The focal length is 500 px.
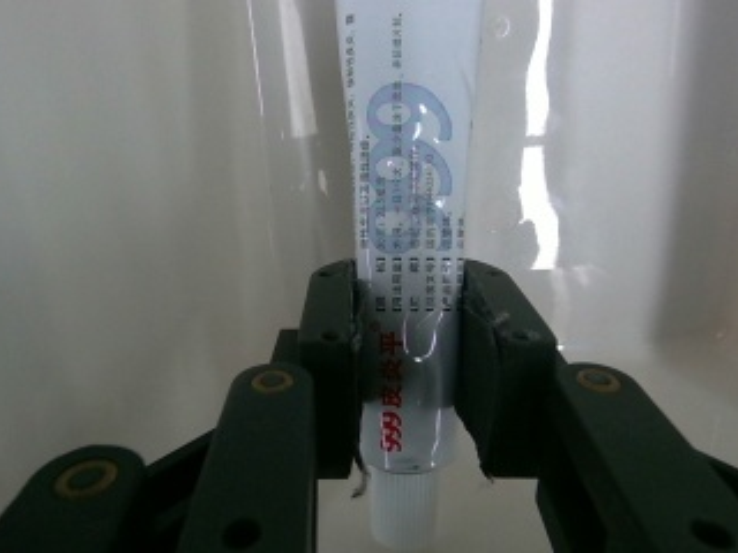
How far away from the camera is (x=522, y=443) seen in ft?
0.260

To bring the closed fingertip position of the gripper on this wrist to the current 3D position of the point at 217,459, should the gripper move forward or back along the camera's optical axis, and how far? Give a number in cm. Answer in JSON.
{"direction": "back", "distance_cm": 5.6}

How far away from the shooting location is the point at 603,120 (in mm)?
152

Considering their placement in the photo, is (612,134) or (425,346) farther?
(612,134)

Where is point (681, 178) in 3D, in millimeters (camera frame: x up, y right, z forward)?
(30, 96, 154)

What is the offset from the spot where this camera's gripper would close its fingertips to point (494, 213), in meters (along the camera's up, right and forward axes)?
(0.027, 0.032, 0.049)

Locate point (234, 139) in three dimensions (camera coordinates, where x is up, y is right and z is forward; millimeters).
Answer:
(44, -43, 159)

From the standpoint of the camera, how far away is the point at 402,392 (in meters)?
0.097

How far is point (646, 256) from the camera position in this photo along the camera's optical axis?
6.36 inches

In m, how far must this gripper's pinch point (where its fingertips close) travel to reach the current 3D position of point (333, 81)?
0.081

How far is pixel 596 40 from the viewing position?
0.479 ft

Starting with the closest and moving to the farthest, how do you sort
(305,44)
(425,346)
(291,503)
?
(291,503) < (425,346) < (305,44)

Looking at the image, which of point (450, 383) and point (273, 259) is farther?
point (273, 259)

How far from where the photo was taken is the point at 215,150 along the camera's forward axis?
0.524 ft

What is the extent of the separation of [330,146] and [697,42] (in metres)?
0.111

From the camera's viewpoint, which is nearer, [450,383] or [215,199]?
[450,383]

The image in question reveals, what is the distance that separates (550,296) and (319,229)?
0.080 m

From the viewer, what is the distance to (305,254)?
0.557ft

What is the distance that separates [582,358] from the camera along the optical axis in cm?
17.2

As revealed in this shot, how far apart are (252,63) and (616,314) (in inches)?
5.63

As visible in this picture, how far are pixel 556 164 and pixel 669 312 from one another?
2.48 inches

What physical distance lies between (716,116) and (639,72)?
0.027 m

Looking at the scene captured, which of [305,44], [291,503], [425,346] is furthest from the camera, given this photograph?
[305,44]

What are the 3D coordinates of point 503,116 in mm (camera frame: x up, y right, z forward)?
(49, 41, 153)

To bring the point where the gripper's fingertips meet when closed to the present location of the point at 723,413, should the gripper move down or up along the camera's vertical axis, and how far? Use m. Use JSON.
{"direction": "down", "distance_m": 0.042}

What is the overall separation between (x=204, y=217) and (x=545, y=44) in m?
0.119

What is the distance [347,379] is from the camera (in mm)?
78
